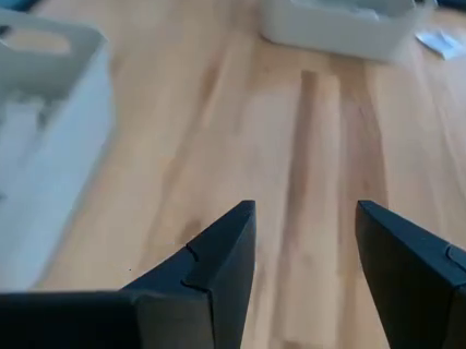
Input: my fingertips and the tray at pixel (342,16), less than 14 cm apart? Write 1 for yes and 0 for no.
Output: 0
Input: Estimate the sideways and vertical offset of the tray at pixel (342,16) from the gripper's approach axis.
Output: right 5.9 cm, then up 5.9 cm
